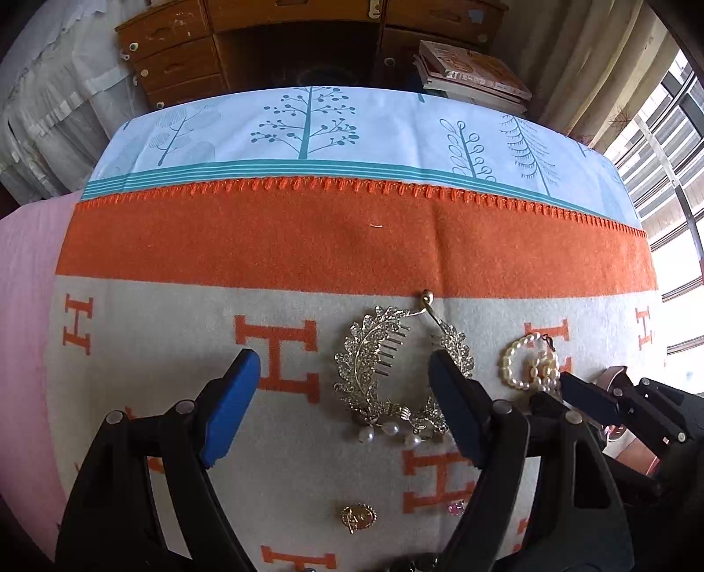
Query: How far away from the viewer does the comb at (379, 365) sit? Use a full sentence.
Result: In camera coordinates, the comb at (379, 365) has a depth of 134 mm.
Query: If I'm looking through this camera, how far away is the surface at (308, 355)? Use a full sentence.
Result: The z-distance from the camera to the surface at (308, 355) is 135 mm.
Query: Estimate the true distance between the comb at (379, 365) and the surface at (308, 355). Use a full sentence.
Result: The comb at (379, 365) and the surface at (308, 355) are 37 mm apart.
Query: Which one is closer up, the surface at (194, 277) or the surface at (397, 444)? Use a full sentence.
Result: Between the surface at (194, 277) and the surface at (397, 444), the one closer to the camera is the surface at (397, 444).
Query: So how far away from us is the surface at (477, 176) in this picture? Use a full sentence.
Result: In camera coordinates, the surface at (477, 176) has a depth of 178 mm.
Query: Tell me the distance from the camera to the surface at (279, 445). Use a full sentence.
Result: The surface at (279, 445) lies at roughly 119 mm from the camera.
